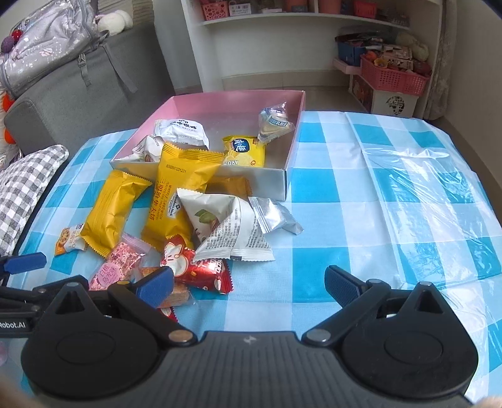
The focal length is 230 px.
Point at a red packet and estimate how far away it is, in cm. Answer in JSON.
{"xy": [194, 267], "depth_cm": 18.5}
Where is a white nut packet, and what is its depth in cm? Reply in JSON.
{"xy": [226, 229], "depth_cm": 18.1}
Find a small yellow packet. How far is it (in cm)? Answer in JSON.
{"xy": [244, 151], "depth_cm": 27.6}
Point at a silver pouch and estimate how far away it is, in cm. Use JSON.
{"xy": [273, 215], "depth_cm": 20.5}
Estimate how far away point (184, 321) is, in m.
0.190
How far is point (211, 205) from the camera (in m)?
0.199
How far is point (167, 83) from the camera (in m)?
0.981
